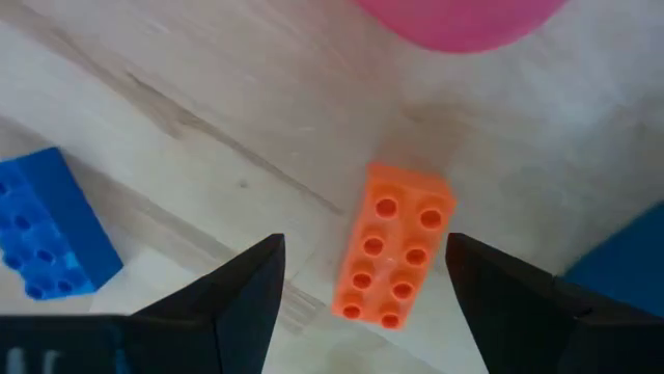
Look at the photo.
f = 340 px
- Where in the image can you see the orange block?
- <394, 259>
